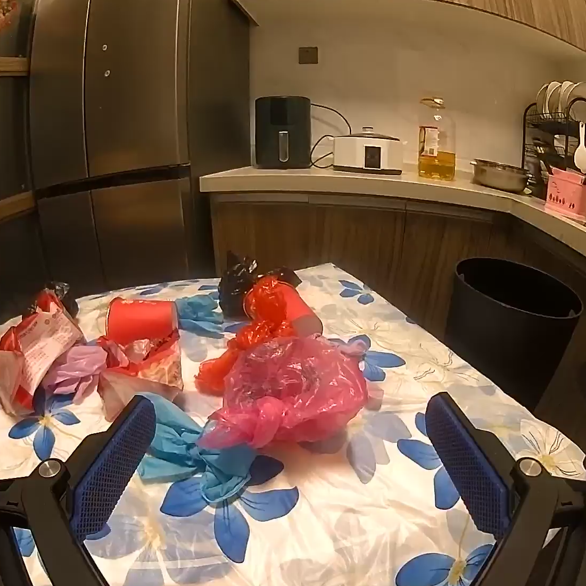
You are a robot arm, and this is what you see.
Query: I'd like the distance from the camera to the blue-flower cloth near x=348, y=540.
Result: Close to 19.4 cm.
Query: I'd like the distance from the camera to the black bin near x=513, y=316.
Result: Close to 34.4 cm.
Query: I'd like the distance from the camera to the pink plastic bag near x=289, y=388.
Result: Close to 24.6 cm.
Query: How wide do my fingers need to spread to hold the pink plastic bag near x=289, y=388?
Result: Just about 10.8 cm.
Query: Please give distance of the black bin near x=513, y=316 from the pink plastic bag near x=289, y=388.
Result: Close to 30.3 cm.
